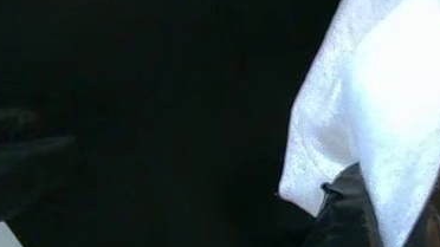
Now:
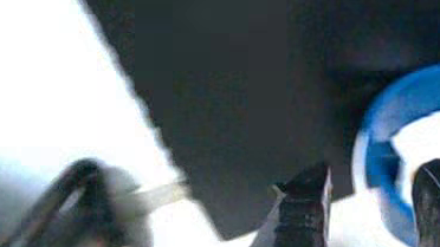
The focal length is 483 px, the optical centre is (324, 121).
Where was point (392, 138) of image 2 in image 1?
out of view
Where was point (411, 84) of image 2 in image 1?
hidden
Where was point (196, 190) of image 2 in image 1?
out of view
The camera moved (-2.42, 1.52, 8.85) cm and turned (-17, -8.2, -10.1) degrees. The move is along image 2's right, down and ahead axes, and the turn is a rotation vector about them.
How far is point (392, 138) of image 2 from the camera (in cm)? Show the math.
Same point in image 1: out of view, so can't triangulate
Depth ≈ 73.5 cm
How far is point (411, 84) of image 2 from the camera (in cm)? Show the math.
Same point in image 1: hidden, so can't triangulate
Depth ≈ 69.6 cm
